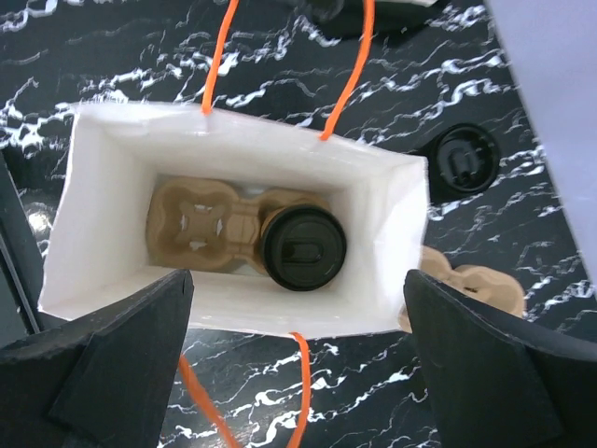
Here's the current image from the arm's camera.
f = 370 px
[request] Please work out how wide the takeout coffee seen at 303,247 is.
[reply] 8.6 cm
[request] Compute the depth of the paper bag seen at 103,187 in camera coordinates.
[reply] 24.6 cm
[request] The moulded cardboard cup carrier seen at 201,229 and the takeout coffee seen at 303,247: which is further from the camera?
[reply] The moulded cardboard cup carrier
